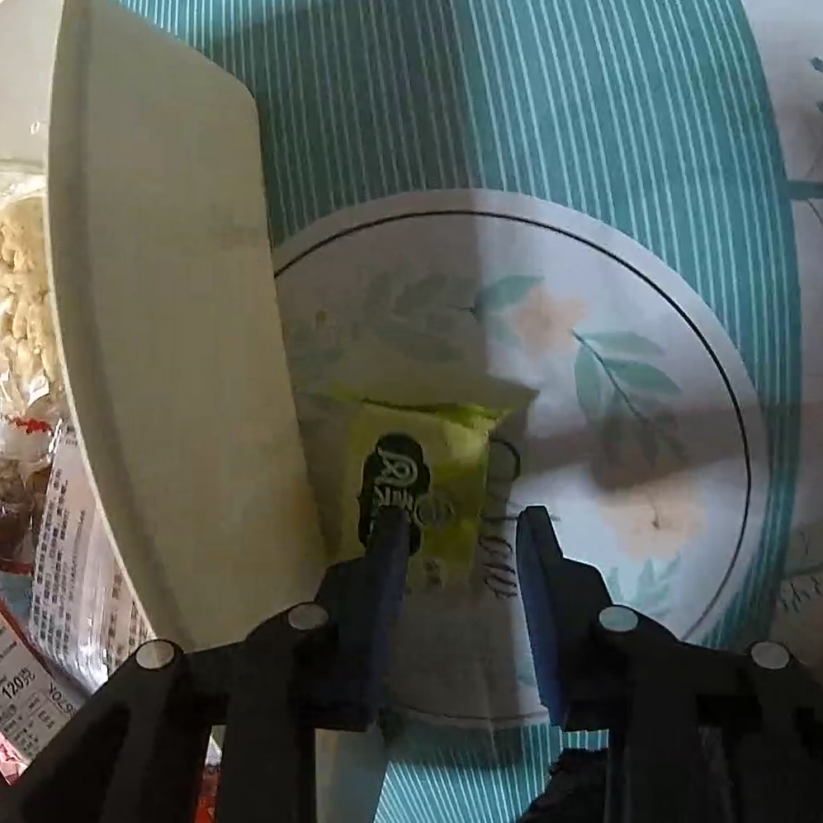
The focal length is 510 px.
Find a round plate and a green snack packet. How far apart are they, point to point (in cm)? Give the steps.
Round plate: at (523, 306), depth ≈ 12.6 cm
Green snack packet: at (423, 459), depth ≈ 13.6 cm
Gap in the image plane ≈ 4.7 cm
Depth gap = 13.6 - 12.6 = 1.0 cm
Distance = √(gap in the image plane² + depth gap²) = √(4.7² + 1.0²) = 4.8 cm
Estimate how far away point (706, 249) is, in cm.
11.4
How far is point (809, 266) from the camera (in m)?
0.109
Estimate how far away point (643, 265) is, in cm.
11.8
